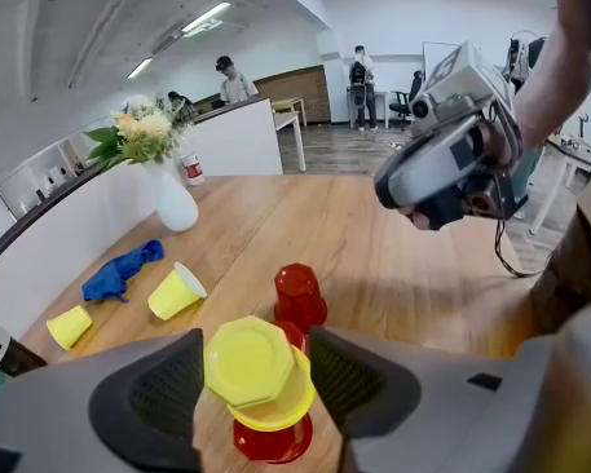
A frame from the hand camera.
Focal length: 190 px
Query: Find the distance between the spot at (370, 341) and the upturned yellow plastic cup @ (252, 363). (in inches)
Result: 2.1 in
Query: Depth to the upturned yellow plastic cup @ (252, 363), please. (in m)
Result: 0.079 m
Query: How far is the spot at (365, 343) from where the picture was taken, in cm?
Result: 7.1 cm
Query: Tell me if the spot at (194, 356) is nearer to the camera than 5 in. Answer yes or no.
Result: Yes
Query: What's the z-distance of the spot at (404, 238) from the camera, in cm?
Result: 35.9 cm
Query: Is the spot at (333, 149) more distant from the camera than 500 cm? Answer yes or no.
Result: No
